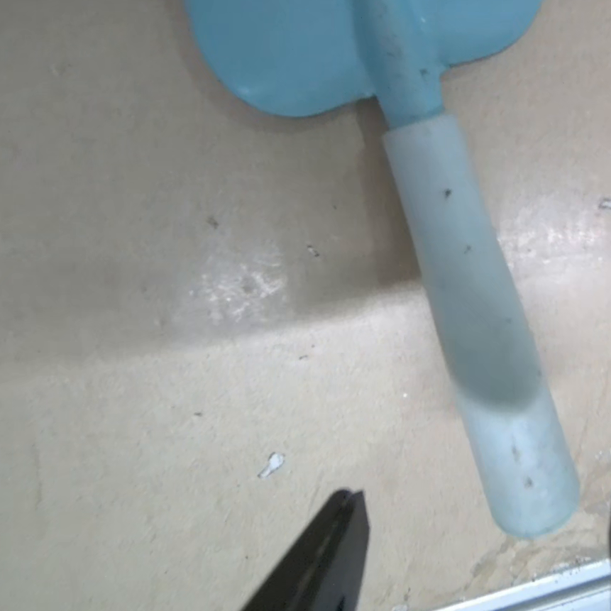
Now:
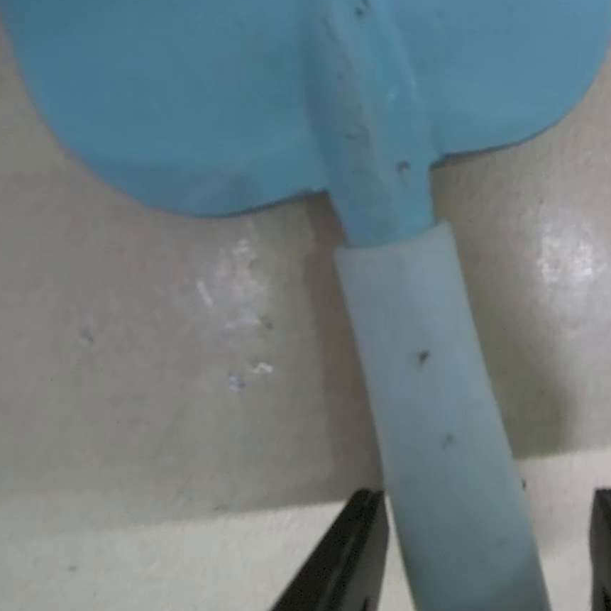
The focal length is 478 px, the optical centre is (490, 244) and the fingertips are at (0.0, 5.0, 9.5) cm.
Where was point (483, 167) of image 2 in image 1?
[473, 79]
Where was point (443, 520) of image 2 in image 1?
[469, 304]
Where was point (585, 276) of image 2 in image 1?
[551, 156]
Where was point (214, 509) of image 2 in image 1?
[300, 358]
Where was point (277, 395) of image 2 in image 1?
[342, 261]
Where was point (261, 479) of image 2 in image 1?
[333, 330]
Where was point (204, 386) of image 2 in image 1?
[291, 257]
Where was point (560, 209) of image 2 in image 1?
[528, 107]
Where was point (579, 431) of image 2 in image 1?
[559, 281]
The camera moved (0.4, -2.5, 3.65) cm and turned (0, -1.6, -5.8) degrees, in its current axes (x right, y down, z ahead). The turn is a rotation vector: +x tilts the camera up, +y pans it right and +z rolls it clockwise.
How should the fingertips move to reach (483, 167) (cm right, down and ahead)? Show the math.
Match in image 1: (473, 79)
Lens distortion: small, but non-square pixels can throw off triangulation
Depth by eye ~ 7.7 cm
Right of the camera = (x - centre x) * depth / focal length = (483 - 490) * 7.7 / 478 = -0.1 cm
Down from the camera = (y - centre y) * depth / focal length = (167 - 244) * 7.7 / 478 = -1.2 cm
Offset = (right, down, depth) - fingertips = (-0.1, -1.2, 7.7) - (0.0, 5.0, 9.5) = (-0.1, -6.2, -1.8) cm
If I closed now, would that point be between the fingertips? no
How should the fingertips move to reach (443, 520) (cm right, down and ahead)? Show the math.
Match in image 1: (469, 304)
Lens distortion: small
With the camera's turn undone = (469, 304) rotated by (0, 1.6, 5.8) degrees = (476, 302)
Parallax in y = 302 - 520 = -218 px
Pixels from centre = 302 - 244 = 58 px
Depth = (focal length * move down - pixels from centre * move ahead) / parallax = (478 * (-2.5) - 58 * 3.65) / (-218) = (-1195 - 211.7) / (-218) = -1406.7 / (-218) = 6.5 cm
Right of the camera ~ -0.6 cm
Down from the camera ~ 3.5 cm
Offset = (right, down, depth) - fingertips = (-0.6, 3.5, 6.5) - (0.0, 5.0, 9.5) = (-0.6, -1.5, -3.0) cm
If I closed now, would that point be between the fingertips? no
